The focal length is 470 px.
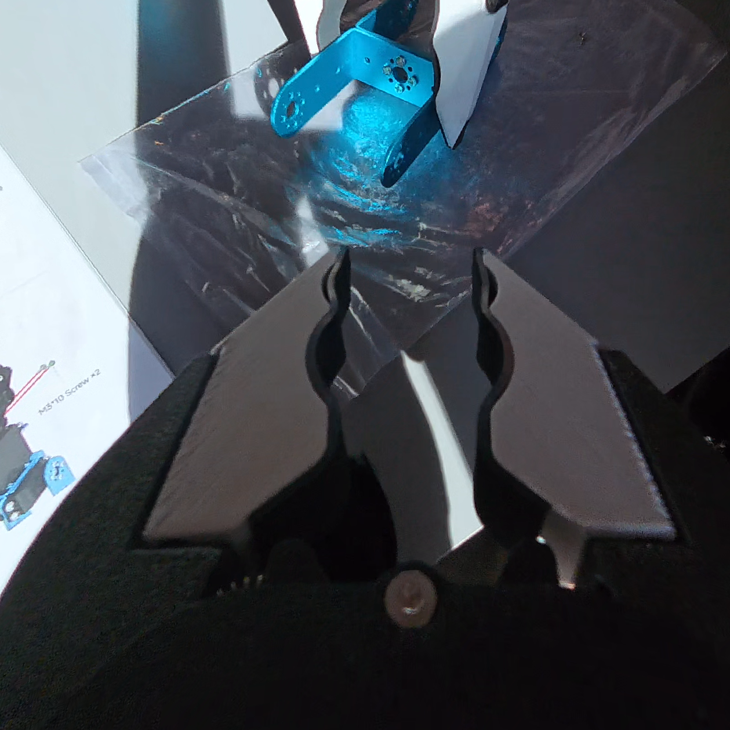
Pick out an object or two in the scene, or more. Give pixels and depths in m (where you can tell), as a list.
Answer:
- bracket (373,69): 0.210 m
- clear plastic bag (554,126)

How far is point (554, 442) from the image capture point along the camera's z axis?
7.4cm

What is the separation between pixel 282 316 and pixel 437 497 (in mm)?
92

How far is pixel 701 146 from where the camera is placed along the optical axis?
19.9cm

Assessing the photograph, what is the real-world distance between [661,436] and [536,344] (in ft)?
0.09

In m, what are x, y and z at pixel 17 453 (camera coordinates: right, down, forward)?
(-0.116, 0.027, 0.182)

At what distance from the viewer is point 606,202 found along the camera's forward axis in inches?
7.66

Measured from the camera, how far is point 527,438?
0.246 ft

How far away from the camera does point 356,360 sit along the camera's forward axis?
183 mm

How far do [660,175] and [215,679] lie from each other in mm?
244

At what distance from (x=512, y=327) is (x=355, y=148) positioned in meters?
0.16

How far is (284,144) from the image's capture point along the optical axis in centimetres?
22.0

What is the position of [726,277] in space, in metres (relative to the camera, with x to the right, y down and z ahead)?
(0.155, -0.037, 0.178)

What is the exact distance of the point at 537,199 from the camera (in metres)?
0.20

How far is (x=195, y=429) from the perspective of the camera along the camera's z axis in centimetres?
8.2
